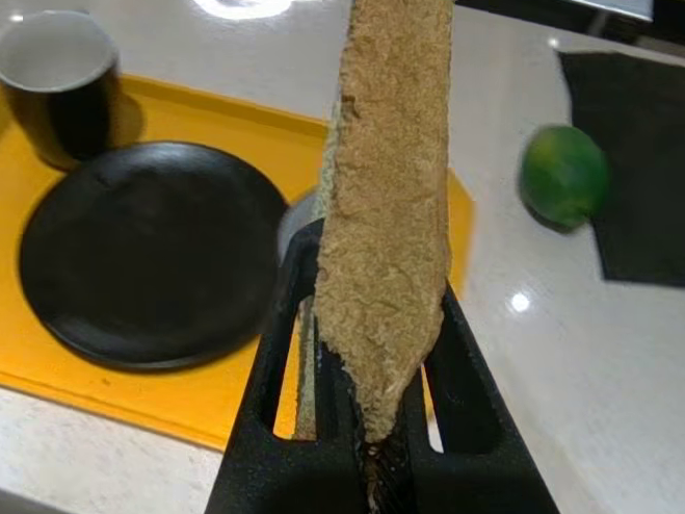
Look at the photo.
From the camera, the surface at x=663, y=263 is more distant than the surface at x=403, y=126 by 18 inches.
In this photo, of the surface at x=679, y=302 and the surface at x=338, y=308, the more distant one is the surface at x=679, y=302.
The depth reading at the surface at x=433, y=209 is 4 inches.
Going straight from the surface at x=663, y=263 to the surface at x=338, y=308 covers 21 inches.
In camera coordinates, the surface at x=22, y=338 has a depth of 18 inches.
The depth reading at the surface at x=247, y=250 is 20 inches.
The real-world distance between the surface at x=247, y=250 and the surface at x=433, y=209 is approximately 16 inches.
